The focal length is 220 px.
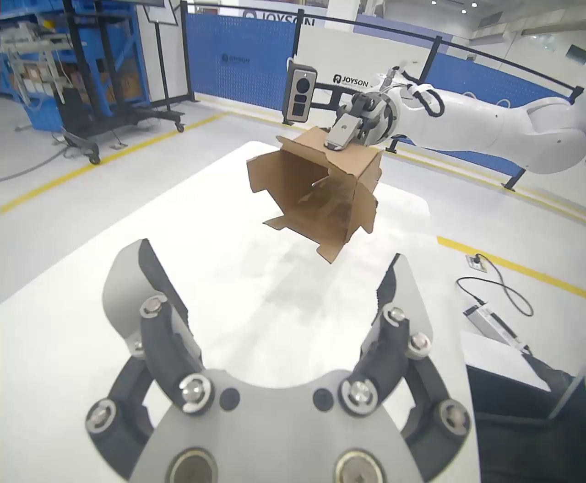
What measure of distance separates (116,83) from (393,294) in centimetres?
275.6

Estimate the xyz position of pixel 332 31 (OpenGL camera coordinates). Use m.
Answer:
(0.559, 2.256, -2.170)

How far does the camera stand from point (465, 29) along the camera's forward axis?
3200 mm

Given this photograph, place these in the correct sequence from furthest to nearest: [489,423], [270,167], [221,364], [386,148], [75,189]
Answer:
1. [386,148]
2. [75,189]
3. [489,423]
4. [221,364]
5. [270,167]

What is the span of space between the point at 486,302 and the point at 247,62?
10.851ft

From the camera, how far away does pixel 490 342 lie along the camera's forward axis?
2.020 feet

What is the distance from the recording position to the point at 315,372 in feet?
0.855

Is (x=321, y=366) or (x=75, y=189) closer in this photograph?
(x=321, y=366)

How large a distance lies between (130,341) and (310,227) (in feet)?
0.665

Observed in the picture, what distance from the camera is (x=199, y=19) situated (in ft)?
8.015

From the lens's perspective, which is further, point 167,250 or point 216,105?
point 216,105

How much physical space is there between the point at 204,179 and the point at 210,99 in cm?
338.4

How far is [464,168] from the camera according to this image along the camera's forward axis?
259.8cm

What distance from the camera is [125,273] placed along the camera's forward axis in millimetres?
85

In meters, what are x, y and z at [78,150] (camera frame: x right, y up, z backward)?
(-1.674, 0.791, -1.715)

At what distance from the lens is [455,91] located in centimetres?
209.5

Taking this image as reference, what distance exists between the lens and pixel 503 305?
115.9 centimetres

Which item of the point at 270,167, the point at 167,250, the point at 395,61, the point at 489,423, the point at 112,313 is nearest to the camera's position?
the point at 112,313

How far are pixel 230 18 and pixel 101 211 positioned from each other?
2701 mm

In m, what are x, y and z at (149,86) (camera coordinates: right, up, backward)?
(-1.513, 1.844, -2.419)

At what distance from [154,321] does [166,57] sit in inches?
140.56

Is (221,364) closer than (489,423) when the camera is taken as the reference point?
Yes

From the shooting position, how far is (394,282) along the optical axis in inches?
3.85
